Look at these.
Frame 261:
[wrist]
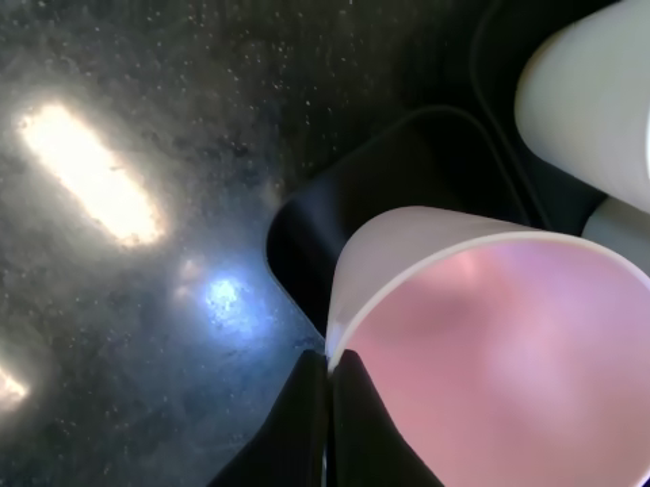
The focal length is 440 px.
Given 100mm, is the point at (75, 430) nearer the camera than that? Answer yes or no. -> no
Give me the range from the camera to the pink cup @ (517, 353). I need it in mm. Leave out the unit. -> 139
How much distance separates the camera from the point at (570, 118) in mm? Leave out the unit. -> 150
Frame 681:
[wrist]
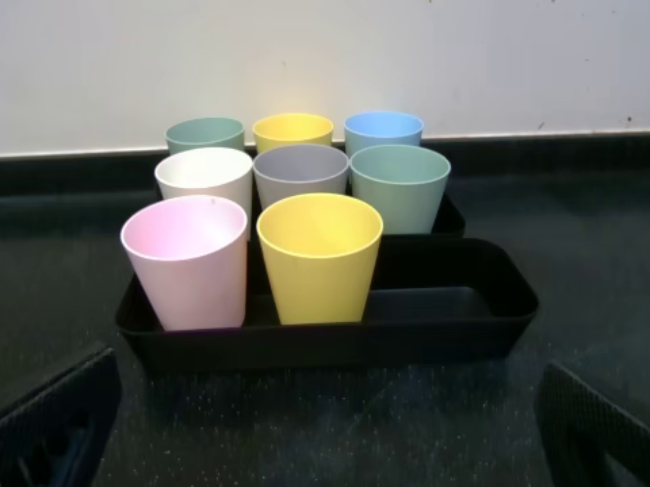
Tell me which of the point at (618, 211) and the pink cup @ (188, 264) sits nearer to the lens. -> pink cup @ (188, 264)
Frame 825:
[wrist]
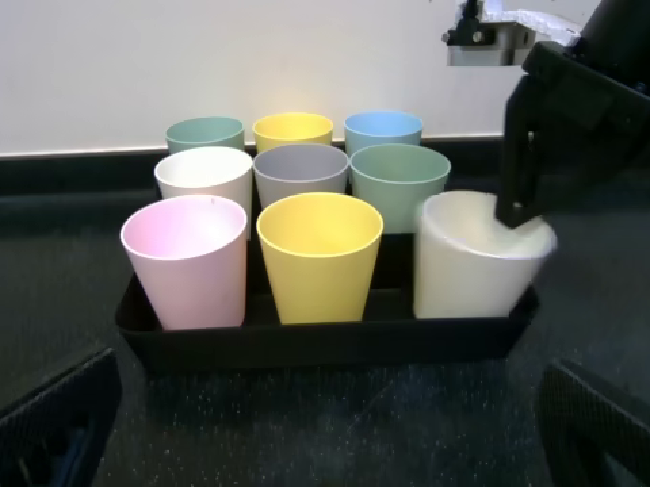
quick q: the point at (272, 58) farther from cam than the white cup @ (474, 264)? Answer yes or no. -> yes
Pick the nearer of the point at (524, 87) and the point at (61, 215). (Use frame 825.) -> point at (524, 87)
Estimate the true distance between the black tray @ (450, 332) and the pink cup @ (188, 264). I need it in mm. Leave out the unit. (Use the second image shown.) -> 158
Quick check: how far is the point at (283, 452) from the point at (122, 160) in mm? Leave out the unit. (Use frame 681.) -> 393
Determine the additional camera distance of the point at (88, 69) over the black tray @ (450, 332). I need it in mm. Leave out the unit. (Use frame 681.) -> 188
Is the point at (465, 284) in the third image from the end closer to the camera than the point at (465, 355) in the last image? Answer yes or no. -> yes
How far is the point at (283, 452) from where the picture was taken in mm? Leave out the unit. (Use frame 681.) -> 238
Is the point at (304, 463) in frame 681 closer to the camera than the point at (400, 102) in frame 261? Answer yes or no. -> no
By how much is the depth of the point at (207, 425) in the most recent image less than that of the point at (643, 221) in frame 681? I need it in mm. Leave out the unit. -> 198
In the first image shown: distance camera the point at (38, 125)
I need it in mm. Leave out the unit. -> 170
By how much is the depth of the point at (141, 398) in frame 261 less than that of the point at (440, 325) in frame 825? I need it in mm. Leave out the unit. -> 51
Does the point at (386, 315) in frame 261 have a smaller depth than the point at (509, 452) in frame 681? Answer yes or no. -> yes
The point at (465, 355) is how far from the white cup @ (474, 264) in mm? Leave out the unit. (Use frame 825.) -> 72
